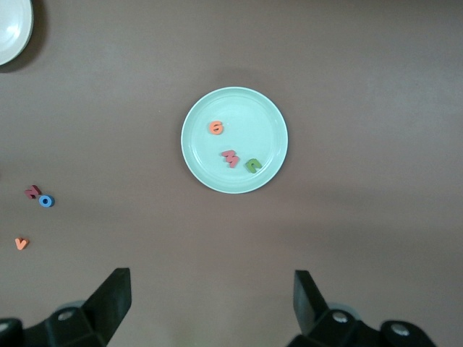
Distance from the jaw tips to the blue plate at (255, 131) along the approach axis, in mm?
385 millimetres

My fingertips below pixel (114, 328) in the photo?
No

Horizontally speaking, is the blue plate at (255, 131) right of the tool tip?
Yes

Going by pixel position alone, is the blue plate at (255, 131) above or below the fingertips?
Above

